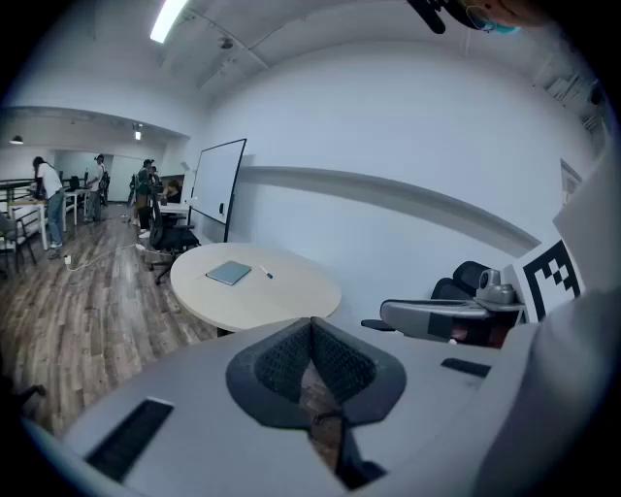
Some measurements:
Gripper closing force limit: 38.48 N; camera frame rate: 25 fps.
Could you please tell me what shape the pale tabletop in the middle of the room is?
Round or oval
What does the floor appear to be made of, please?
Wood or wood-look planks
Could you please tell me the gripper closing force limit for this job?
38.48 N
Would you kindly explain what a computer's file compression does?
It encodes data more compactly so that files take up less storage space.
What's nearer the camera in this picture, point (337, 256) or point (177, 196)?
point (337, 256)
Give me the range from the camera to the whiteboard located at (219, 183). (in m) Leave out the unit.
1.50
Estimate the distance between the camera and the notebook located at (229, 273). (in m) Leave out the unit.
0.72
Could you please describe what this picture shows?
A wide-angle view from a gripper shows an office-like room with a pale table holding a notebook and a pen-like item, a whiteboard, chairs, and several people in the background.
